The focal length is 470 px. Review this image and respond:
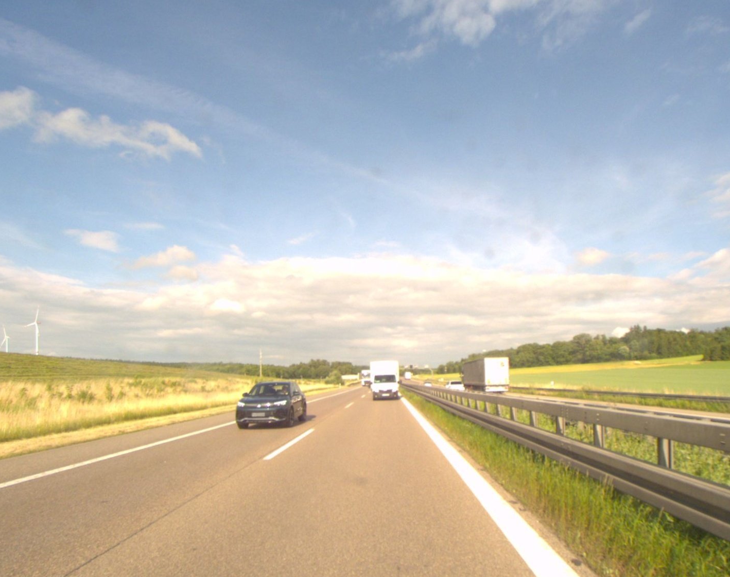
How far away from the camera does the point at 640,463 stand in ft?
15.9

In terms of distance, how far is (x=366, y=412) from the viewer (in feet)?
75.3

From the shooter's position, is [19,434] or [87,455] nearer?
[87,455]

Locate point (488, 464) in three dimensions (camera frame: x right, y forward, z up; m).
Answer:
(2.24, 7.89, -3.14)

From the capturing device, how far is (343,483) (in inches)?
283

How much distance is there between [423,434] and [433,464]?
4.90m

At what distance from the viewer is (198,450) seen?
11.7m

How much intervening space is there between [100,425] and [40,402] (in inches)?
551

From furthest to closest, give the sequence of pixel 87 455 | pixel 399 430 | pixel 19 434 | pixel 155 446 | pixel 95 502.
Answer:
pixel 19 434 > pixel 399 430 > pixel 155 446 > pixel 87 455 > pixel 95 502

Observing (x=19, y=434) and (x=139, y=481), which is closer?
(x=139, y=481)

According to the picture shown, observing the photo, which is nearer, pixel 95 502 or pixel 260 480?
pixel 95 502

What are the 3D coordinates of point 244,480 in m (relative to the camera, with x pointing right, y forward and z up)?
(-2.09, 7.76, -3.30)

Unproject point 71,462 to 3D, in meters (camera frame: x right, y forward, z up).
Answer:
(-6.89, 10.80, -4.07)

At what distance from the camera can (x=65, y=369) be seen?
214ft

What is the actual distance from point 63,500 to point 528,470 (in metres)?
7.06

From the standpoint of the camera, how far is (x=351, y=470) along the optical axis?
27.0ft

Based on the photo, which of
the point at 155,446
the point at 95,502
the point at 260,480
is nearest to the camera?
the point at 95,502

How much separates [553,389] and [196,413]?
3312 centimetres

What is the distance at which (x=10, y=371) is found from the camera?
53.6 m

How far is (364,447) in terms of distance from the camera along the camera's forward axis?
11117mm

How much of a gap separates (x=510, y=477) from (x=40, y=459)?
1165 cm

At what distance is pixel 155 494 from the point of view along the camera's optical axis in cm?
693

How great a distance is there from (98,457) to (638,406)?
2699 cm
